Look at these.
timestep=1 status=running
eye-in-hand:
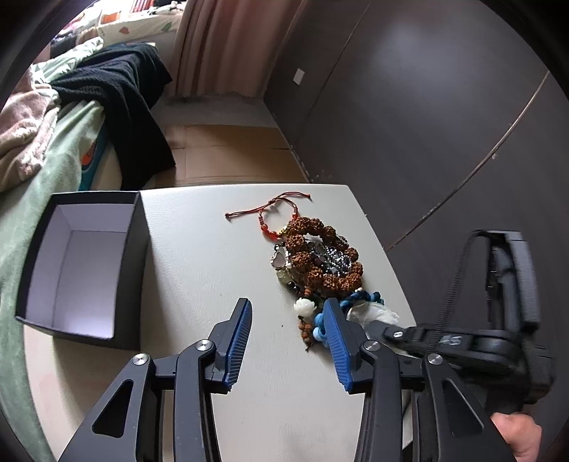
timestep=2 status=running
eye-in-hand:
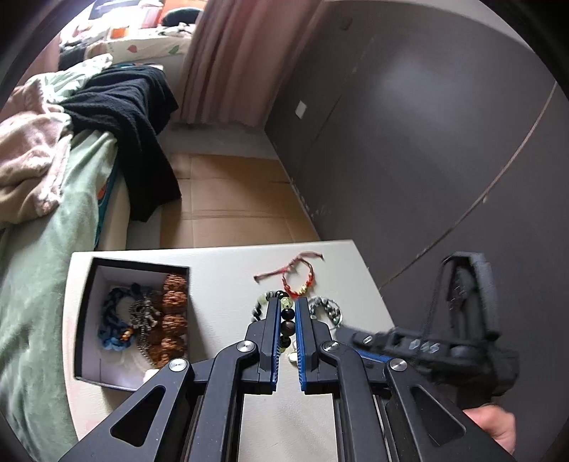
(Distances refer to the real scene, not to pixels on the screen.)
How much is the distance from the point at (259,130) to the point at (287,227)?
94.6 centimetres
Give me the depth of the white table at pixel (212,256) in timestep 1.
19.9 centimetres
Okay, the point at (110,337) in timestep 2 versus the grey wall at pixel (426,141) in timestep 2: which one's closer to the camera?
the point at (110,337) in timestep 2
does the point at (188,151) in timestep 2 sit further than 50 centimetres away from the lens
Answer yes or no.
yes
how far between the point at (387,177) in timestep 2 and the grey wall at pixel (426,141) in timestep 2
19.4 centimetres
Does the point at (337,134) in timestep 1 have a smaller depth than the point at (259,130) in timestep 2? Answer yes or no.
yes
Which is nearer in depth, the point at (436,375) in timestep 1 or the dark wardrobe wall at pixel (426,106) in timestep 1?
the point at (436,375) in timestep 1
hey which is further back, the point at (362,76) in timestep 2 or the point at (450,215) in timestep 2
the point at (362,76) in timestep 2
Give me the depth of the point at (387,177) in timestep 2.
66.2 centimetres
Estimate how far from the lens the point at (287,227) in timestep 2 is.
98.3 centimetres
